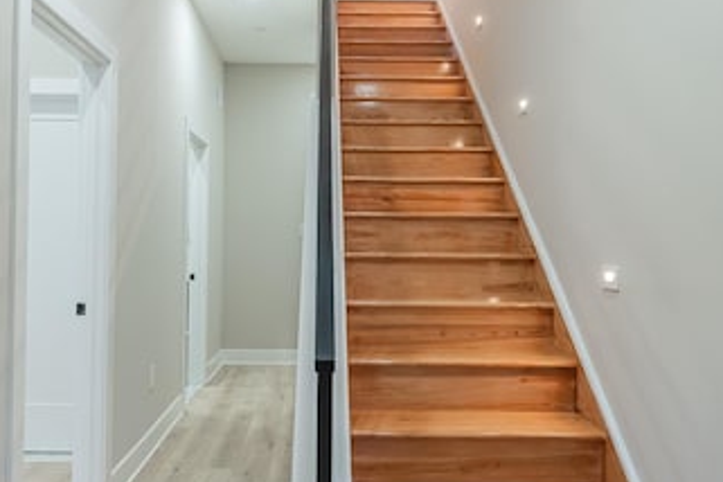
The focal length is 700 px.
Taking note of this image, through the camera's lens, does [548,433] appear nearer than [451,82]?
Yes

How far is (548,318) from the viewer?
2924 millimetres

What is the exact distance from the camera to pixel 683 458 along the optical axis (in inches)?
76.3

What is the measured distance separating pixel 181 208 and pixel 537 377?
112 inches

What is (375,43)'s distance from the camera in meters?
4.98

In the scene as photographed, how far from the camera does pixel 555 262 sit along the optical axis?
9.78 feet

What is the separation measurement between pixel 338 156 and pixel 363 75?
4.48 feet

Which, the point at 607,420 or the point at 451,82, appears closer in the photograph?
the point at 607,420

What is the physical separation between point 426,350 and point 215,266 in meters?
3.93

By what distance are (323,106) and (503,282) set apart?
1269 millimetres

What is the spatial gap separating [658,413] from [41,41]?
145 inches

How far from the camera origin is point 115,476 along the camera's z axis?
3.21 m

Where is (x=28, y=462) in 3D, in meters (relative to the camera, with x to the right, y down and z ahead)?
(-1.85, 1.23, 3.80)

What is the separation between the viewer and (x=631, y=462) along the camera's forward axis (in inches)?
88.4

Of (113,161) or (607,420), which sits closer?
(607,420)

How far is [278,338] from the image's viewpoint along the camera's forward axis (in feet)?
22.1

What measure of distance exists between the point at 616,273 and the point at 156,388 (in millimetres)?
2748

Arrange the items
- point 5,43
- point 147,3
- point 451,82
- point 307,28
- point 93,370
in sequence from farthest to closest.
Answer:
point 307,28
point 451,82
point 147,3
point 93,370
point 5,43

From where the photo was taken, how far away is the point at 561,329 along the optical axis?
2.85m

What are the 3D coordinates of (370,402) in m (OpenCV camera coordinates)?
(0.03, 0.59, 2.61)

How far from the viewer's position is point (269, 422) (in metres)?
4.66

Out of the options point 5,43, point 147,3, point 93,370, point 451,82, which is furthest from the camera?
point 451,82

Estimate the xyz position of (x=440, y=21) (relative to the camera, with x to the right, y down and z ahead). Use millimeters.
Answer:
(589, -1676, 5392)
